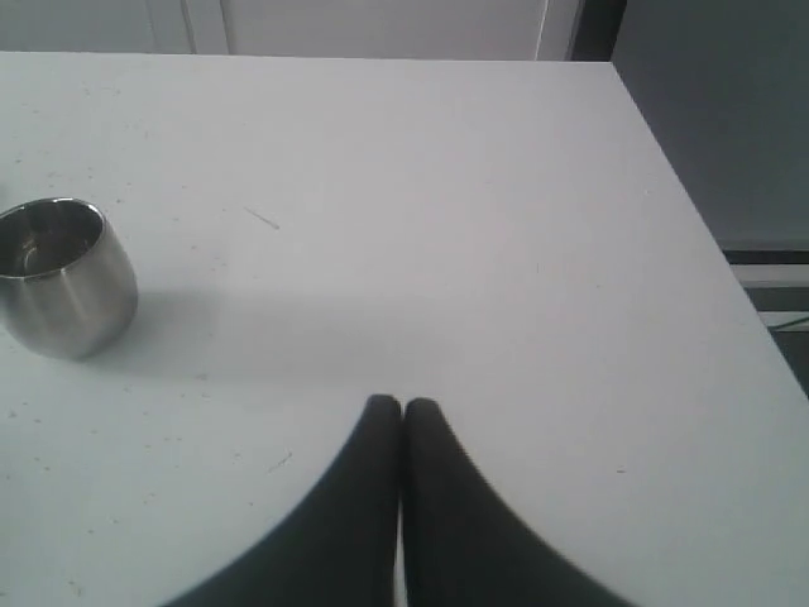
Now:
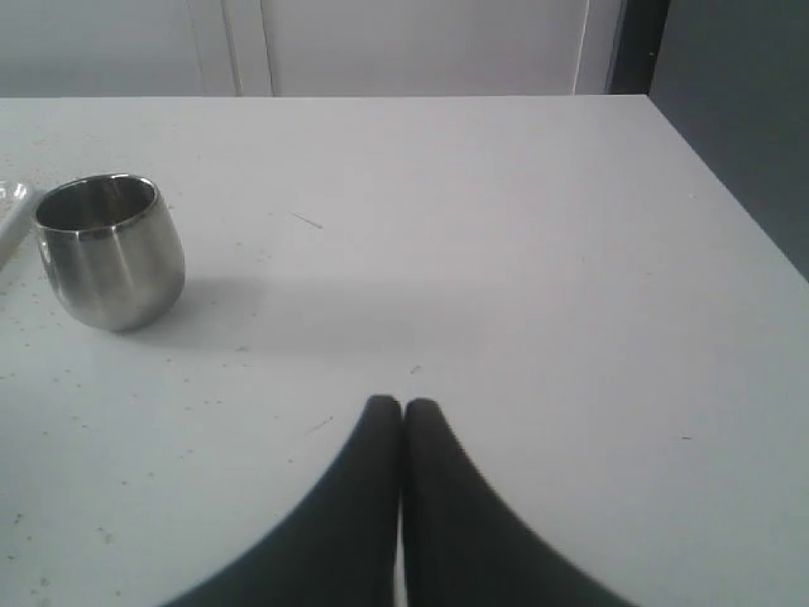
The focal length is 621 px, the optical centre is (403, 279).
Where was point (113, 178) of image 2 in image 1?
[55, 202]
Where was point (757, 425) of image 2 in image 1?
[687, 457]
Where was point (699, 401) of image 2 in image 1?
[636, 432]
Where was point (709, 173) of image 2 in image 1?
[663, 167]
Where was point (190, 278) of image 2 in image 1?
[143, 295]
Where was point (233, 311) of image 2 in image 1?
[189, 331]
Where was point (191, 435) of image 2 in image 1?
[154, 477]
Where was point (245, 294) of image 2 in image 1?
[202, 310]
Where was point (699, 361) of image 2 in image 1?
[639, 387]
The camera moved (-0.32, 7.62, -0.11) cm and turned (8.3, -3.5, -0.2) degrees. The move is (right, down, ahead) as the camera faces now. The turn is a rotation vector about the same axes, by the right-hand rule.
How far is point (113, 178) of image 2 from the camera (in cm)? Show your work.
In image 1: (55, 202)
Lens distortion: small
Corrected for the turn = (55, 202) rotated by (-8.3, 3.5, 0.2) degrees = (106, 292)
Parallax in y = 292 - 178 = 114 px
Pixels from centre = 292 - 279 = 13 px
Depth = (focal length · move down - pixels from centre · move ahead) / parallax = (621 · 7.62 - 13 · (-0.11)) / 114 = (4732.02 - (-1.43)) / 114 = 4733.45 / 114 = 41.5 cm
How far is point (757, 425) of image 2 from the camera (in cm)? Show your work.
In image 1: (687, 457)
Lens distortion: small
Corrected for the turn = (687, 457) rotated by (-8.3, 3.5, 0.2) degrees = (751, 568)
Parallax in y = 568 - 425 = 143 px
Pixels from centre = 568 - 279 = 289 px
Depth = (focal length · move down - pixels from centre · move ahead) / parallax = (621 · 7.62 - 289 · (-0.11)) / 143 = (4732.02 - (-31.79)) / 143 = 4763.81 / 143 = 33.3 cm
